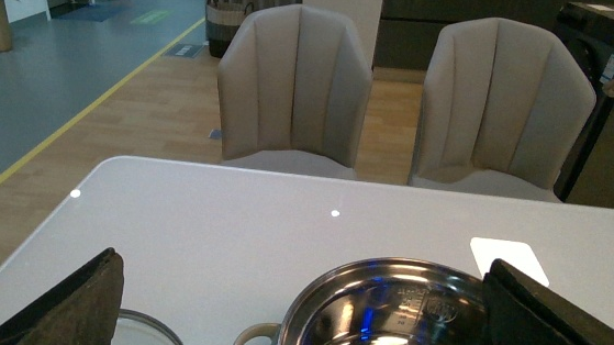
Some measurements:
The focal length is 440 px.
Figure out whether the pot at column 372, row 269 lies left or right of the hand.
Right.
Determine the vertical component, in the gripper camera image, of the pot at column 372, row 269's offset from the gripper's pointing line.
Down by 21.0cm.
